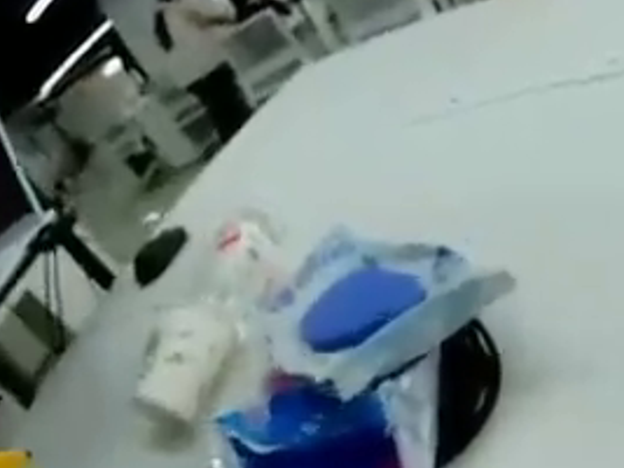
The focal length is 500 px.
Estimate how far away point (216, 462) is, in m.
0.285
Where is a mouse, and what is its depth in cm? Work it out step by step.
Pixel: (153, 260)
Edges: (136, 275), (181, 230)
Apparent span = sqrt((181 - 136)^2 + (275 - 230)^2) = 64 px
Actual span ≈ 8.4 cm
Depth = focal length * actual span / apparent span = 500 * 8.4 / 64 = 65.6 cm
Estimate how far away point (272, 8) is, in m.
2.560
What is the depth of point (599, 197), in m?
0.316
